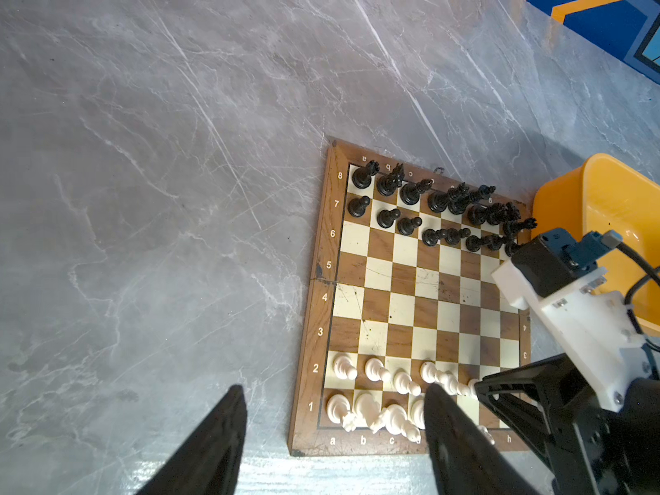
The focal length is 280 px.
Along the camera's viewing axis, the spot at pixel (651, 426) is 138 millimetres out.
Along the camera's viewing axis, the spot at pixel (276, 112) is 257 millimetres out.
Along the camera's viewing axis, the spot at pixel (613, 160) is 300 millimetres out.
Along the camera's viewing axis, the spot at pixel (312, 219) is 252 millimetres out.
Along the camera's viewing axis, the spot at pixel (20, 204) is 191 millimetres out.
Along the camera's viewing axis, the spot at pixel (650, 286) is 379 millimetres out.
